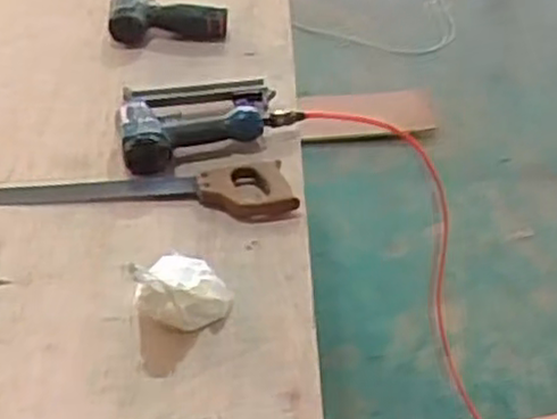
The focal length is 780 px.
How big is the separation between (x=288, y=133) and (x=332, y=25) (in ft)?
5.970

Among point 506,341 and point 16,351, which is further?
point 506,341

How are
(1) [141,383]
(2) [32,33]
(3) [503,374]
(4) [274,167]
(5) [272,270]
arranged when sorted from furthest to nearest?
(3) [503,374] → (2) [32,33] → (4) [274,167] → (5) [272,270] → (1) [141,383]

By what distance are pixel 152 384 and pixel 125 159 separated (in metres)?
0.334

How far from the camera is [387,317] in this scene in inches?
73.92

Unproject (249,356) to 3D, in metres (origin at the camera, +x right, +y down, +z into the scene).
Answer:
(-0.031, 0.158, 0.837)

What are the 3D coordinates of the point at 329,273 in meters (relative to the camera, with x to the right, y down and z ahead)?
(0.128, 0.162, 1.968)

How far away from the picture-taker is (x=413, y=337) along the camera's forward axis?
184.1 cm

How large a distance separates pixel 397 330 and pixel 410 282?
145 millimetres

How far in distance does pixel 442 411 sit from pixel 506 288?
420 millimetres

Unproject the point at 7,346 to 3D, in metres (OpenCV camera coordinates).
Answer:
(-0.282, 0.145, 0.845)

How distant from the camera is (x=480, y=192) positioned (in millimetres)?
2235

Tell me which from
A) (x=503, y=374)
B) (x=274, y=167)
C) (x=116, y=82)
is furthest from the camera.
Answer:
(x=503, y=374)

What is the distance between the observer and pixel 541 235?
2079 millimetres

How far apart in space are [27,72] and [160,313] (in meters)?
0.573

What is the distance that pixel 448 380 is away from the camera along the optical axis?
175.6 centimetres

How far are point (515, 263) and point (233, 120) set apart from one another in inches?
46.38

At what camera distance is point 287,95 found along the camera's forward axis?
1.169m

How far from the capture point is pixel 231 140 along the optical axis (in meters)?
1.094

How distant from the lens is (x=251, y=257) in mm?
947

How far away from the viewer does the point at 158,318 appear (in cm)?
84.3

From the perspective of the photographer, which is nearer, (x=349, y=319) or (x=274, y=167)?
(x=274, y=167)

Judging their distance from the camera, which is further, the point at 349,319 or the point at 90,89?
the point at 349,319
